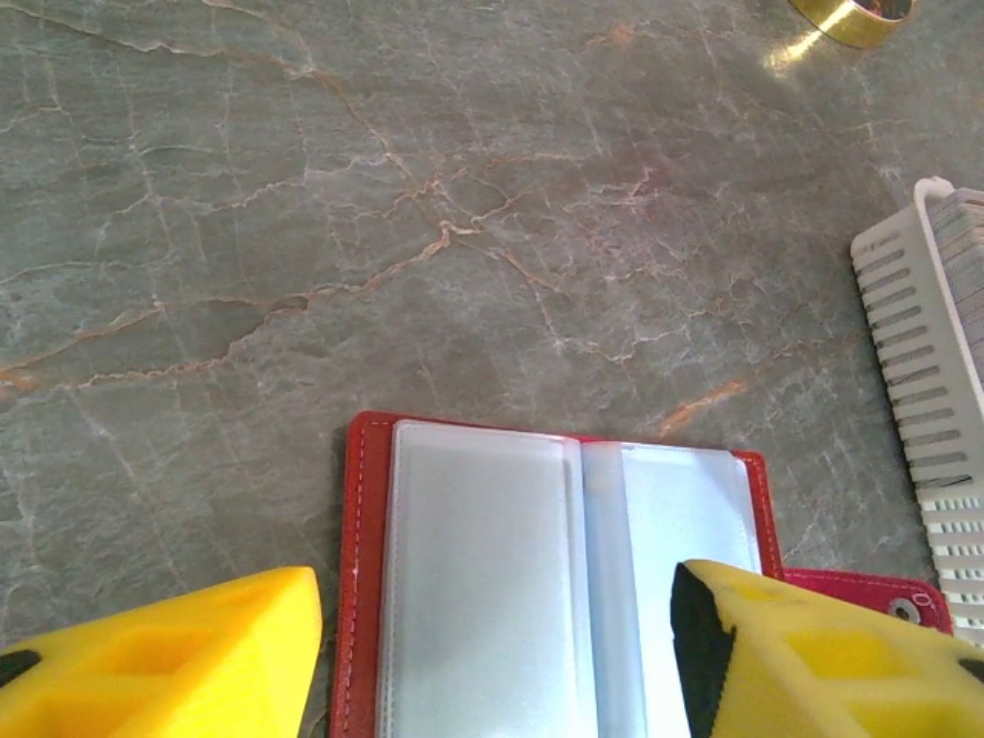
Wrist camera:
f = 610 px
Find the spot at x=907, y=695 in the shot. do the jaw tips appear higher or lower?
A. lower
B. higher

B

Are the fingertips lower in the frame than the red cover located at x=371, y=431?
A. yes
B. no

A

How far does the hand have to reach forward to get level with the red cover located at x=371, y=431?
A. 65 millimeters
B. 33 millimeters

A

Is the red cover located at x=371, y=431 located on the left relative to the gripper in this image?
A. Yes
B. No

A

